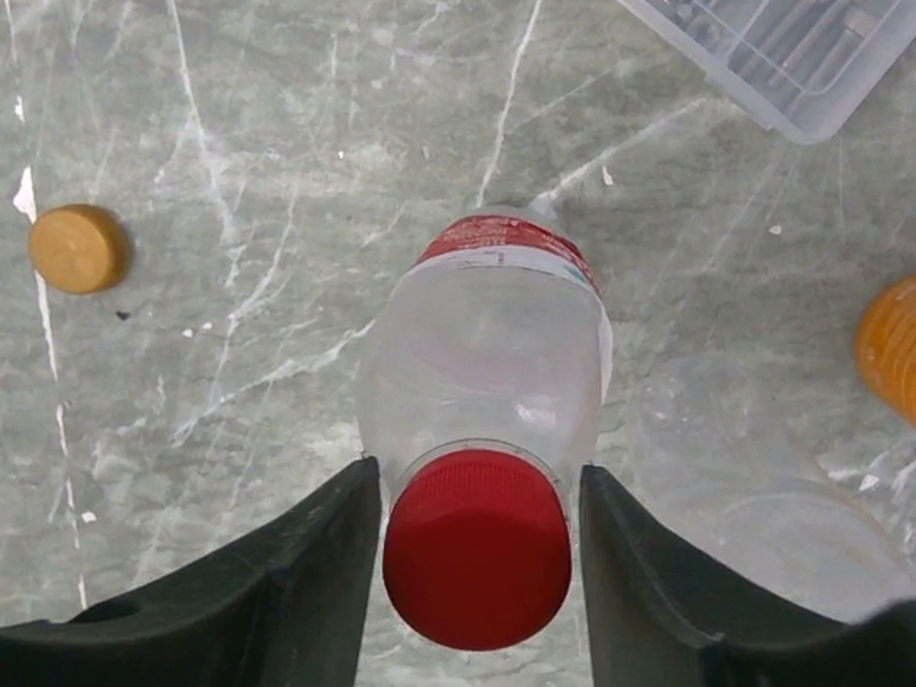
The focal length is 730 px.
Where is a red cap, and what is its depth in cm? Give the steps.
Position in the image: (479, 539)
Opposite edges: (476, 450), (476, 649)
Apparent span = 649 − 450 = 199 px
Actual span ≈ 3.5 cm
Depth = focal length × actual span ÷ apparent span = 730 × 3.5 ÷ 199 = 12.8 cm
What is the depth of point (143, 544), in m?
0.387
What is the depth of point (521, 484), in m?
0.126
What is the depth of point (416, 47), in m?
0.301
